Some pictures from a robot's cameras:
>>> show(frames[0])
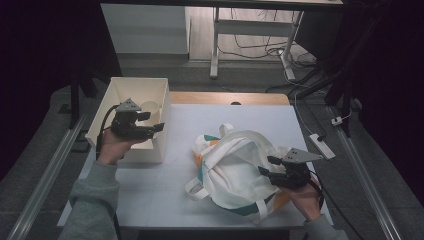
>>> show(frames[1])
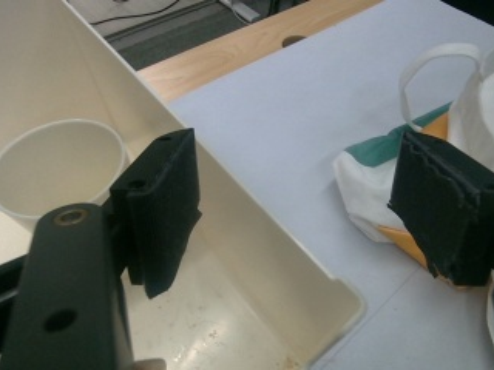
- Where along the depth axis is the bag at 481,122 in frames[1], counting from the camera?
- 236 mm
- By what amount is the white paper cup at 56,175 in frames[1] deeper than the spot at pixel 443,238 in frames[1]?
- 151 mm
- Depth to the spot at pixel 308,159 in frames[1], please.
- 334 mm
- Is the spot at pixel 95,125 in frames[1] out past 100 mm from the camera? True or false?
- true
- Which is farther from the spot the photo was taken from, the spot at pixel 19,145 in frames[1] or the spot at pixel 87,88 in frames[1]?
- the spot at pixel 87,88 in frames[1]
